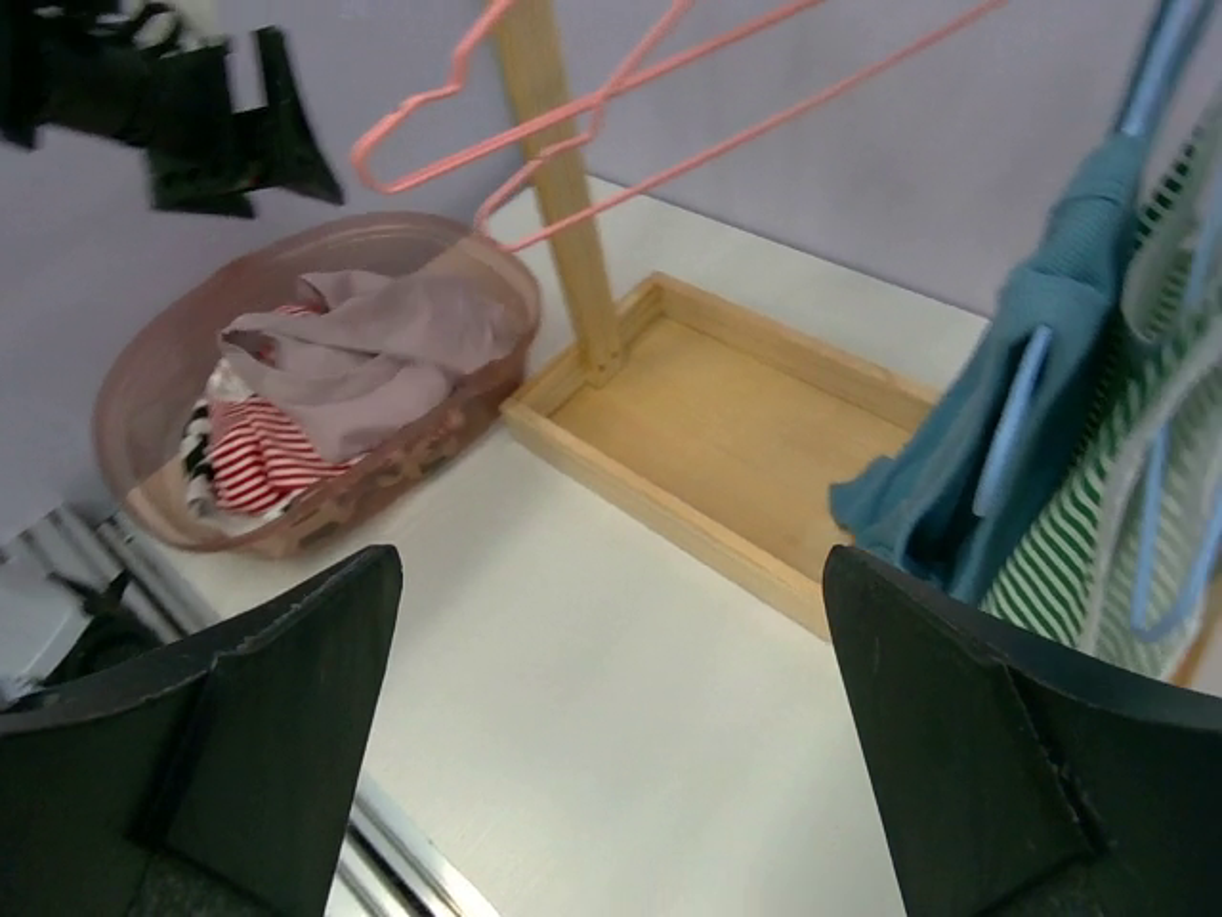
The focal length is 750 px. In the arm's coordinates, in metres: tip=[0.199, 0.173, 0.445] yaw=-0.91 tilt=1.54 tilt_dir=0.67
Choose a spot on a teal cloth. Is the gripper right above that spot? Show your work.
Teal cloth: at (1045, 285)
Where the gripper would land: (721, 899)
Gap right in the image ≈ 0.128 m
Gap up in the image ≈ 0.106 m
Image right, in the arm's axes = (cos(yaw), sin(yaw)) = (cos(-0.91), sin(-0.91)) = (0.614, -0.790)
Image up, in the arm's axes = (-sin(yaw), cos(yaw)) = (0.790, 0.614)
Move = gap right × image right + gap up × image up = 0.128 × (0.614, -0.790) + 0.106 × (0.790, 0.614) = (0.162, -0.036) m
Target = tip + move = (0.199, 0.173) + (0.162, -0.036) = (0.361, 0.137) m
Distance to move = √(0.162² + (-0.036)²) = 0.166 m
Lined up (within 0.02 m)? 0.166 ≥ 0.02, so no
